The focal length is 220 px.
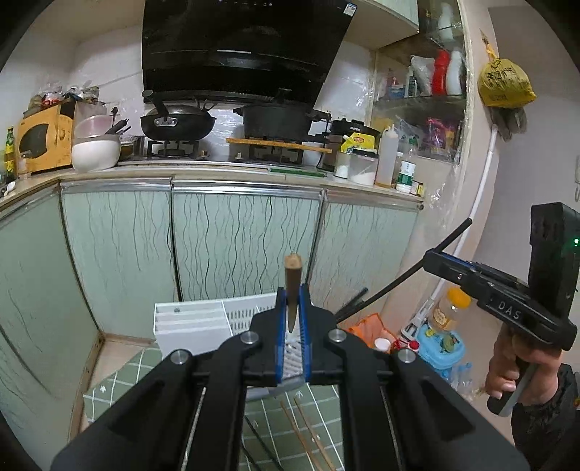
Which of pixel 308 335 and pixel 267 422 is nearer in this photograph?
pixel 308 335

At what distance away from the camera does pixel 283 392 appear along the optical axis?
353 millimetres

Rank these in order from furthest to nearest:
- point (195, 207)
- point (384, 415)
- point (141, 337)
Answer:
point (141, 337)
point (195, 207)
point (384, 415)

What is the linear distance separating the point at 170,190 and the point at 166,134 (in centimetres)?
28.7

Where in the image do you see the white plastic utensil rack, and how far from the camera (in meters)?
(203,322), 0.267 meters

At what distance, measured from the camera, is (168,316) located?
0.850 ft

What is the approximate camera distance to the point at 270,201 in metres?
0.641

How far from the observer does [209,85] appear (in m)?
0.833

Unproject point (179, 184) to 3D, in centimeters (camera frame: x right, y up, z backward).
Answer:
(-30.9, 15.7, -55.4)

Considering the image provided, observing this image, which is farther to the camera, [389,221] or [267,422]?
[389,221]

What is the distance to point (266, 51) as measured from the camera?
717mm

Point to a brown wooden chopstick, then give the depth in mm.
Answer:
(292,282), 105 mm

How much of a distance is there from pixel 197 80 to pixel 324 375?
1177mm

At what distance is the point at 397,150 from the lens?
786 millimetres

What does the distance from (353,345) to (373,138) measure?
3.350 ft

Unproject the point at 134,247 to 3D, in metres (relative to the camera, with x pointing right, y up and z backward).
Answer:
(-0.494, -0.023, -0.583)

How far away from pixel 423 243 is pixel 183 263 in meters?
0.882

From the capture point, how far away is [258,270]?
28.65 inches

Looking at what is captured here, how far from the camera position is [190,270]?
66.6 centimetres
